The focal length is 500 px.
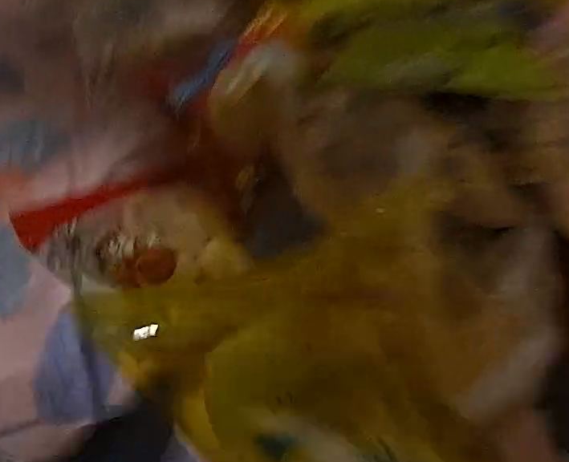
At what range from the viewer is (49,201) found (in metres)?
0.161

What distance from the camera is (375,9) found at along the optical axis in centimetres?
19.5

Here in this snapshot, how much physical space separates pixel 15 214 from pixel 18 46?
0.278 feet

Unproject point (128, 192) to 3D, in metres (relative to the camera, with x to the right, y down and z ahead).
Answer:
(-0.054, -0.013, 0.164)

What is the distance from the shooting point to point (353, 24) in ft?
0.624

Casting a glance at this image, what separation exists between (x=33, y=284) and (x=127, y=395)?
4.9cm

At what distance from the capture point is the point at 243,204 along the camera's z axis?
6.49 inches

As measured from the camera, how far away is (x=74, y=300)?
147 mm

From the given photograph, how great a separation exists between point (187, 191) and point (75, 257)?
4.4cm

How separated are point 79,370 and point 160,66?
119 millimetres

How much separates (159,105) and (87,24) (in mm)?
63

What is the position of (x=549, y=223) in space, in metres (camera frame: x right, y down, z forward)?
(0.088, -0.003, 0.148)

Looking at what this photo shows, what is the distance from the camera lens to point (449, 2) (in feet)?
0.687

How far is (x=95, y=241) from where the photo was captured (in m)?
0.156

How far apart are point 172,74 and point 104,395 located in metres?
0.122

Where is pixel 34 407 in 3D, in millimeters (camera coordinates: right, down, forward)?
(-80, 53, 133)

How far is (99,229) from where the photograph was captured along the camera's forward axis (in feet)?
0.516

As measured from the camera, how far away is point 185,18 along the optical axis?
203mm
